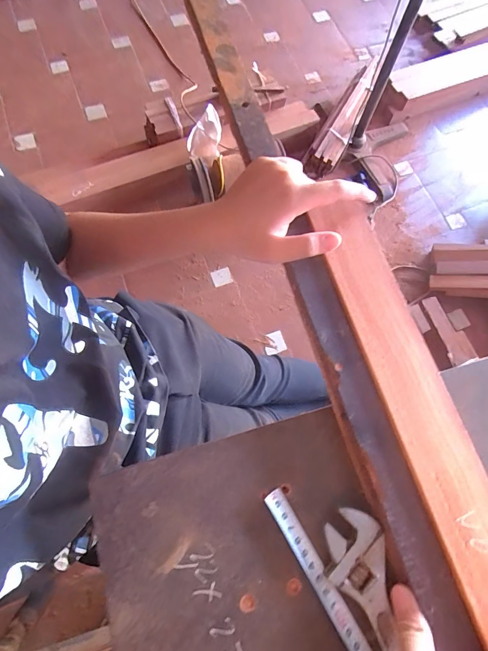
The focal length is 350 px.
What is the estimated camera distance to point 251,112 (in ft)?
1.231

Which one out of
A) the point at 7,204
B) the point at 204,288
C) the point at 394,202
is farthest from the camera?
the point at 394,202

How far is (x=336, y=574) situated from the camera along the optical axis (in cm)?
25.0

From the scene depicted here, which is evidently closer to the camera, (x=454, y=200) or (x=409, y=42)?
(x=454, y=200)

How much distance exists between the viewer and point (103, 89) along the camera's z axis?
164.5 cm

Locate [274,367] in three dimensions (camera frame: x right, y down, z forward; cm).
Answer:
(7.0, 9.6, 78.9)

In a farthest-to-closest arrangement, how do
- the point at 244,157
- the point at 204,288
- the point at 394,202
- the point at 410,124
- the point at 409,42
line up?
the point at 409,42, the point at 410,124, the point at 394,202, the point at 204,288, the point at 244,157

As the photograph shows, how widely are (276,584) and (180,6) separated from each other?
7.571 feet

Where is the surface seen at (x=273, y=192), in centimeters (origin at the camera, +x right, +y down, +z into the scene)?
(2.6, -11.8, 31.4)

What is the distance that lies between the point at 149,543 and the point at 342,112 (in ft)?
5.363

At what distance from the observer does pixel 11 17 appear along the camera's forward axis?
1750mm

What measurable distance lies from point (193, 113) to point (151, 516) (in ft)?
4.623

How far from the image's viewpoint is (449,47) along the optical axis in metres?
1.782

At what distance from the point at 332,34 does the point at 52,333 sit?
2284 mm

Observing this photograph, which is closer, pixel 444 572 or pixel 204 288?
pixel 444 572

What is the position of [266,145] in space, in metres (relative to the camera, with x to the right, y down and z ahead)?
(0.024, -0.185, 0.365)

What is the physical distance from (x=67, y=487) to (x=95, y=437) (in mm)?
48

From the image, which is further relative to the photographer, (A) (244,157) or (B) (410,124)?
(B) (410,124)

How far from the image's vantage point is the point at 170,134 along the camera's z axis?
130.9cm

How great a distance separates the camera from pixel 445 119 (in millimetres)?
1735

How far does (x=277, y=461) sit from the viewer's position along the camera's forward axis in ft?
0.934

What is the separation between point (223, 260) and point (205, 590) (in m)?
1.126

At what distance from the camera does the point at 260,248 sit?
0.321 m
